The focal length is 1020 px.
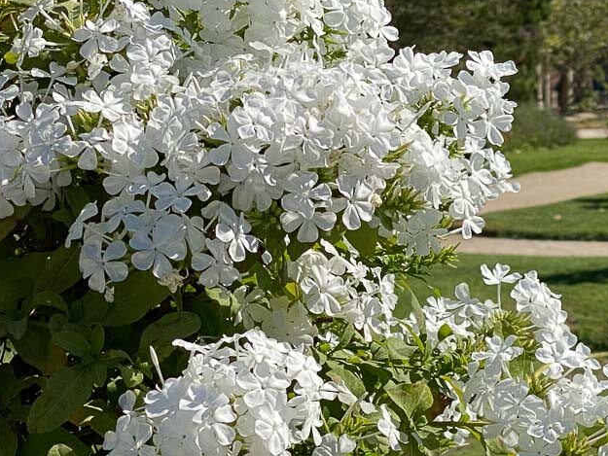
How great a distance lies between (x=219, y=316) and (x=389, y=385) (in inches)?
11.3

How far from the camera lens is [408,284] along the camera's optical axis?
6.44 feet

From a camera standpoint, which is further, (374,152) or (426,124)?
(426,124)

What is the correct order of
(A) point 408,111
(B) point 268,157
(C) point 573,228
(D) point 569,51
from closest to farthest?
(B) point 268,157 < (A) point 408,111 < (C) point 573,228 < (D) point 569,51

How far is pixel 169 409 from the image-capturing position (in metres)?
1.14

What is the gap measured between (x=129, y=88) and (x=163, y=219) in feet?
0.80

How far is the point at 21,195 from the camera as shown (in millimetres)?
1356

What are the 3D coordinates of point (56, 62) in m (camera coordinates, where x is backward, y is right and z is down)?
(-1.55, -0.38, -0.25)

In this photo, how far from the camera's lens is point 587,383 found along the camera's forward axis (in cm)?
145

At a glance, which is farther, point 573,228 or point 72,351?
point 573,228

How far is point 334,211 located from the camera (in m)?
1.29

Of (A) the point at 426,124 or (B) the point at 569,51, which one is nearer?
(A) the point at 426,124

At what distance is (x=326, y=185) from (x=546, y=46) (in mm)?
23482

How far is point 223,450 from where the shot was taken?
1121 mm

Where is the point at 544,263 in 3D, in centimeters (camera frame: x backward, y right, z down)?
(-932, 219, 32)

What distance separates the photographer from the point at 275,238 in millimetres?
1343

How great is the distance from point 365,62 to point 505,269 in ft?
1.45

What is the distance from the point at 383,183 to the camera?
135 centimetres

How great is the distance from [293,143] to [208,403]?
1.10 feet

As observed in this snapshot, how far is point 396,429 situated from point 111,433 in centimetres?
45

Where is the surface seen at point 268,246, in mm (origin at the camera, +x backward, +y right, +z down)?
(-1344, -47, 24)

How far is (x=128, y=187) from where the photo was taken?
4.23ft

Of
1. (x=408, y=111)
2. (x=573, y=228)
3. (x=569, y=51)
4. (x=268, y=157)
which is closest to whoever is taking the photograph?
(x=268, y=157)
